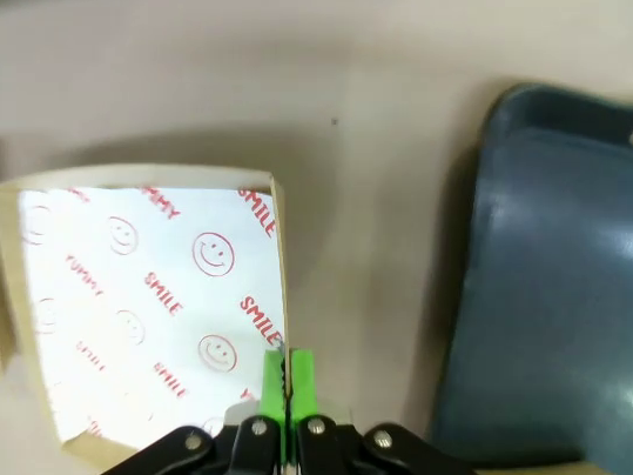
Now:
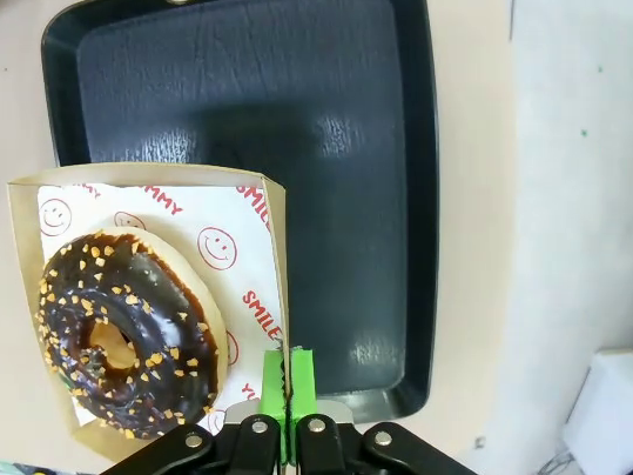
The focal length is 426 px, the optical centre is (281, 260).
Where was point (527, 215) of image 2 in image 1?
hidden
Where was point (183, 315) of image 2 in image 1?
moved
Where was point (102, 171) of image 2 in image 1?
moved
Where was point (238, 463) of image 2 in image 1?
on the gripper
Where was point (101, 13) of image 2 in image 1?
[561, 114]
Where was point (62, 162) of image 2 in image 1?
[457, 340]
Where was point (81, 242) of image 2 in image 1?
moved
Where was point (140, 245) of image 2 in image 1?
moved
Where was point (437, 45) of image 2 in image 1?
out of view
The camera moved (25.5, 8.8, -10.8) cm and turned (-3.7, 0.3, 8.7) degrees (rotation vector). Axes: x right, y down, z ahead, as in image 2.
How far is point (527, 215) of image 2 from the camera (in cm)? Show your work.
Match in image 1: hidden, so can't triangulate
Depth ≈ 119.1 cm
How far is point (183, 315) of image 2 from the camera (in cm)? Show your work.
Match in image 1: it moved, so can't triangulate
Depth ≈ 13.4 cm
